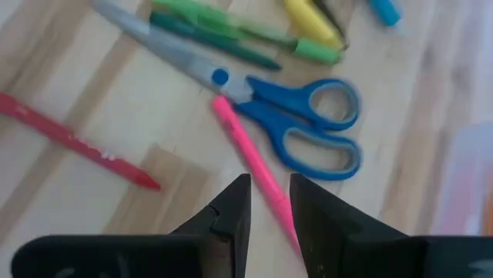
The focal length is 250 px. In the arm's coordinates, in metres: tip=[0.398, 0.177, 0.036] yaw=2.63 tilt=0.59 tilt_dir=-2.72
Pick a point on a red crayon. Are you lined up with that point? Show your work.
Red crayon: at (14, 109)
Going straight down, the gripper lands at: (233, 177)
Gap right in the picture ~ -0.110 m
Gap up in the picture ~ 0.034 m
Picture right, in the arm's axes = (cos(yaw), sin(yaw)) = (cos(2.63), sin(2.63)) = (-0.872, 0.490)
Picture up, in the arm's axes = (-sin(yaw), cos(yaw)) = (-0.490, -0.872)
Move = gap right * picture right + gap up * picture up = -0.110 * (-0.872, 0.490) + 0.034 * (-0.490, -0.872) = (0.079, -0.084) m
New position = tip + move = (0.398, 0.177) + (0.079, -0.084) = (0.477, 0.093) m
Distance to move = sqrt(0.079**2 + (-0.084)**2) = 0.115 m
Lined up (within 0.02 m)? 0.115 >= 0.02, so no
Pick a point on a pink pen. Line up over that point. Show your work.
Pink pen: at (276, 198)
Going straight down, the gripper lands at: (233, 177)
Gap right in the picture ~ 0.026 m
Gap up in the picture ~ -0.013 m
Picture right, in the arm's axes = (cos(yaw), sin(yaw)) = (cos(2.63), sin(2.63)) = (-0.872, 0.490)
Picture up, in the arm's axes = (-sin(yaw), cos(yaw)) = (-0.490, -0.872)
Move = gap right * picture right + gap up * picture up = 0.026 * (-0.872, 0.490) + (-0.013) * (-0.490, -0.872) = (-0.016, 0.024) m
New position = tip + move = (0.398, 0.177) + (-0.016, 0.024) = (0.382, 0.201) m
Distance to move = sqrt((-0.016)**2 + 0.024**2) = 0.029 m
Lined up to begin with (within 0.02 m)? 0.029 >= 0.02, so no
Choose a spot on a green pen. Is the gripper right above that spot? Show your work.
Green pen: at (162, 19)
Going straight down, the gripper lands at: (233, 177)
Gap right in the picture ~ -0.046 m
Gap up in the picture ~ 0.091 m
Picture right, in the arm's axes = (cos(yaw), sin(yaw)) = (cos(2.63), sin(2.63)) = (-0.872, 0.490)
Picture up, in the arm's axes = (-sin(yaw), cos(yaw)) = (-0.490, -0.872)
Move = gap right * picture right + gap up * picture up = -0.046 * (-0.872, 0.490) + 0.091 * (-0.490, -0.872) = (-0.004, -0.102) m
New position = tip + move = (0.398, 0.177) + (-0.004, -0.102) = (0.394, 0.075) m
Distance to move = sqrt((-0.004)**2 + (-0.102)**2) = 0.102 m
Lined up (within 0.02 m)? 0.102 >= 0.02, so no
